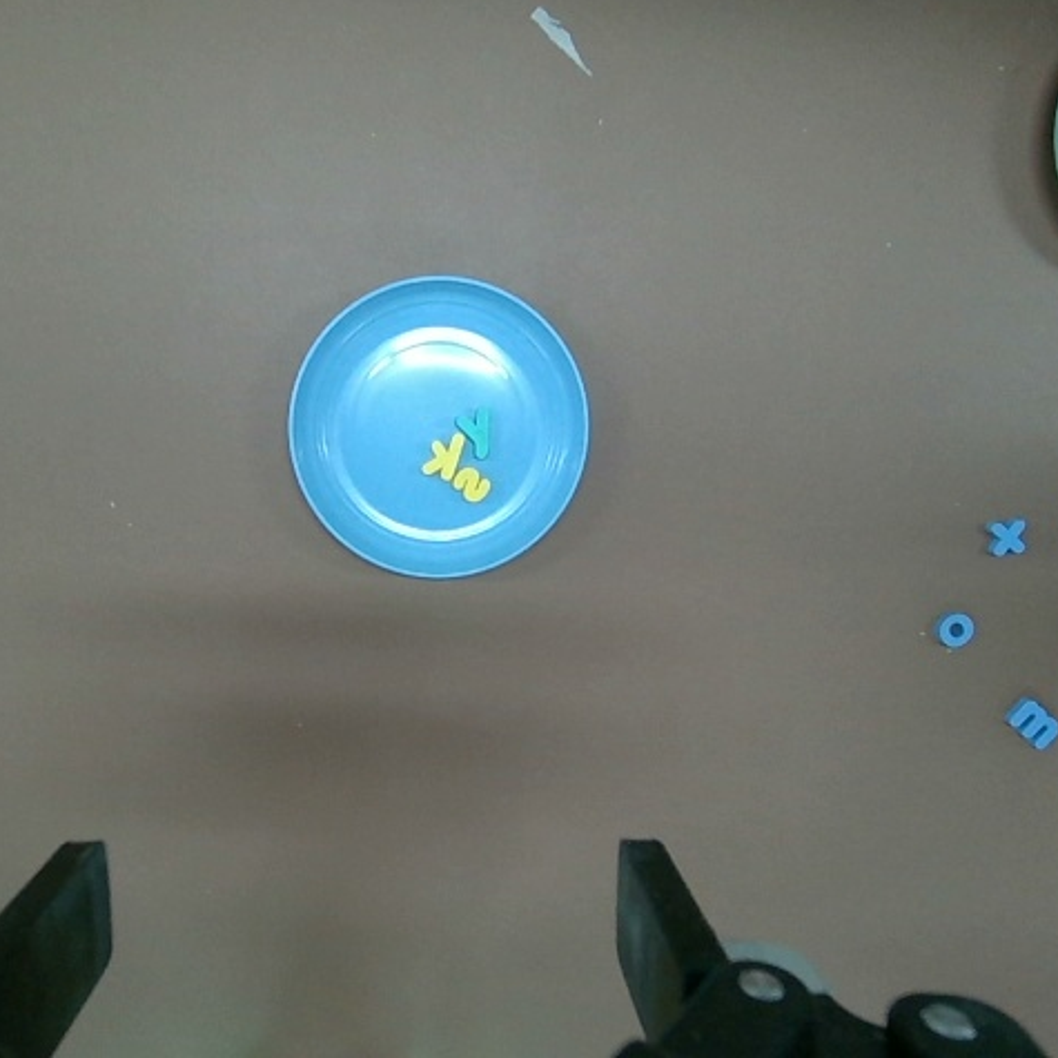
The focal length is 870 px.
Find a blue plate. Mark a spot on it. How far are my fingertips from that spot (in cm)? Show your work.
Where the fingertips would meet: at (366, 859), depth ≈ 16.4 cm
Blue plate: at (437, 402), depth ≈ 58.4 cm
Forward = object depth − fingertip depth = 58.4 − 16.4 = 42.0 cm
Right of the fingertips ≈ 2.1 cm
Down from the fingertips ≈ -15.1 cm
Straight-line distance = √(forward² + right² + down²) = √(42.0² + 2.1² + (-15.1)²) = 44.7 cm
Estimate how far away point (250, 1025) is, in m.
0.660
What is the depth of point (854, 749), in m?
0.639
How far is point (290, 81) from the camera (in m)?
0.556
